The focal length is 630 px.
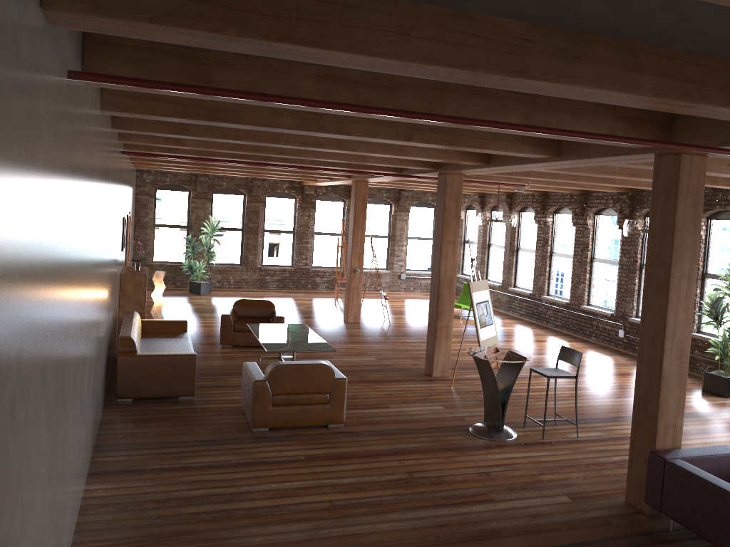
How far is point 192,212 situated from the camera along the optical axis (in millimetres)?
17225

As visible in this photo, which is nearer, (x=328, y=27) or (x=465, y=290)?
(x=328, y=27)

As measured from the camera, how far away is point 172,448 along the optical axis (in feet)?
20.3

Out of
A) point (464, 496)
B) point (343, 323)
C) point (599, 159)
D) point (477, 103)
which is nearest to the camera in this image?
point (477, 103)

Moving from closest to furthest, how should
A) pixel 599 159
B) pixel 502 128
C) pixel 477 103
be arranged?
pixel 502 128, pixel 477 103, pixel 599 159

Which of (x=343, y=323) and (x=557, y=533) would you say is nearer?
(x=557, y=533)

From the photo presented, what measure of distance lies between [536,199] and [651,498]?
10.5 metres

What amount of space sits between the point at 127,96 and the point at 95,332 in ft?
6.87

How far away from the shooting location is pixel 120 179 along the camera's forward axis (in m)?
8.67

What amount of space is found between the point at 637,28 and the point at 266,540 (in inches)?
161

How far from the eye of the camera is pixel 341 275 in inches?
734

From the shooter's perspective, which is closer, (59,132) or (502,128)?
(59,132)

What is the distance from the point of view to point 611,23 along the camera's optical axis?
296 centimetres

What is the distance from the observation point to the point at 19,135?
6.99 ft

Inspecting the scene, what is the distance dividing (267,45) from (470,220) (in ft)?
54.9

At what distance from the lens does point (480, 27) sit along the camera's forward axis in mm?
2947

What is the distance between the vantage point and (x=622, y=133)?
5012 millimetres

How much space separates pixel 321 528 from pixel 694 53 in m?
4.08

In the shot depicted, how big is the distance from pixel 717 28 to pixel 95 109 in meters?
4.09

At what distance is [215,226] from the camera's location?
16765 mm

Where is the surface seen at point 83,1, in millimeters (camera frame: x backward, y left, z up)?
(-2411, 1076, 930)

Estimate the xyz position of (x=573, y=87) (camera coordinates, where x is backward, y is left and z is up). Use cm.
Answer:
(-316, -104, 79)

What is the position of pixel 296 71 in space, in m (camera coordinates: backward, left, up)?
(-4.16, 0.45, 1.14)
